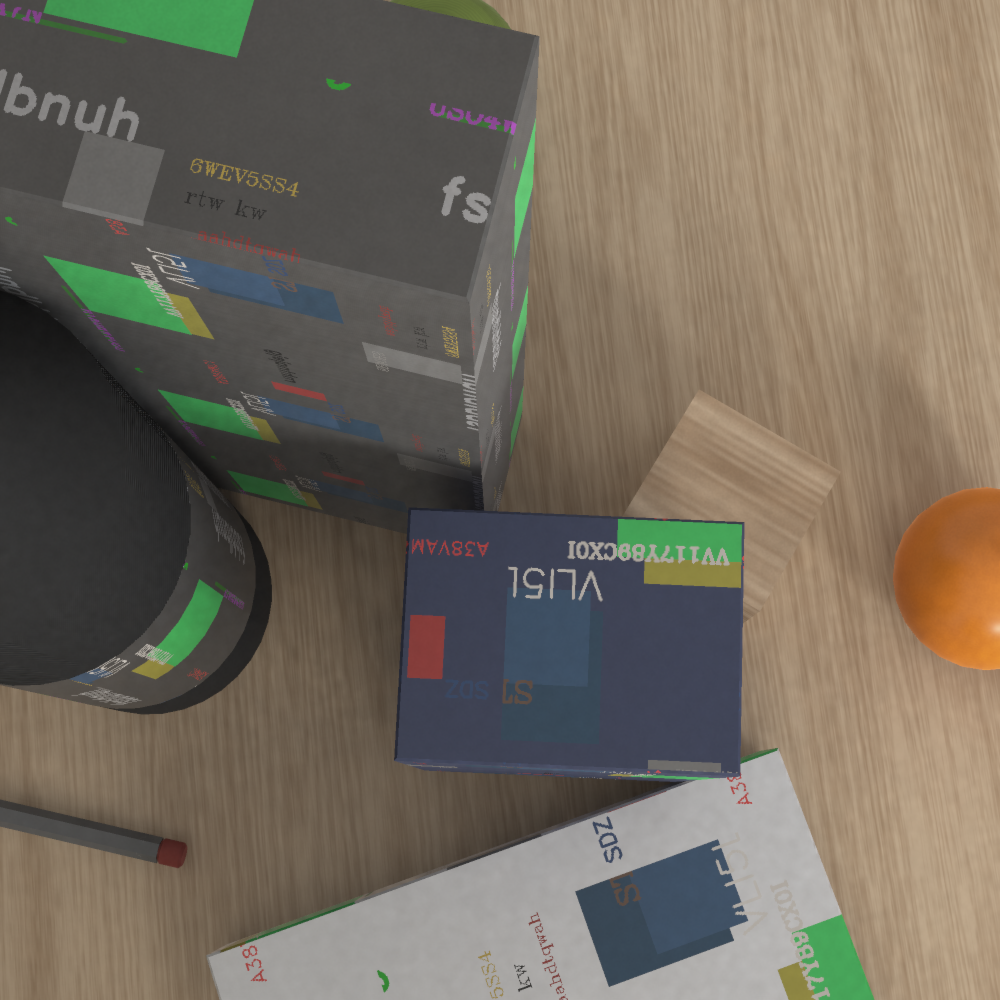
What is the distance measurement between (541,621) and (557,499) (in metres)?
0.177

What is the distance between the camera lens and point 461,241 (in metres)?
0.291

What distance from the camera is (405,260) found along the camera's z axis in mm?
290

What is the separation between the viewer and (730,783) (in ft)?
1.746

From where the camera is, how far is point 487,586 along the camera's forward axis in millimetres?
421

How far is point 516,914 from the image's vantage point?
525 mm

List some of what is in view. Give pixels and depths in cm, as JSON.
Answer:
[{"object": "block", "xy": [737, 487], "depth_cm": 53.7}]

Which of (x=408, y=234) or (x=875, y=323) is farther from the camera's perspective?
(x=875, y=323)

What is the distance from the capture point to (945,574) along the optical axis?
21.02 inches

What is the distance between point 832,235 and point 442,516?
0.259 metres

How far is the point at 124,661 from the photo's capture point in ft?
1.442

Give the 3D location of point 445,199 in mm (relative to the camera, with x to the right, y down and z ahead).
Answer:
(-10, -55, 292)

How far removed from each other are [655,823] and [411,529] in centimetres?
16.5

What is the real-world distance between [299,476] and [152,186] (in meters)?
0.235

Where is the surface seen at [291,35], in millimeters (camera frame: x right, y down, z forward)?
(-39, -88, 298)

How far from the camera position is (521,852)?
52.8 cm

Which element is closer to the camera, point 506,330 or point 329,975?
point 506,330
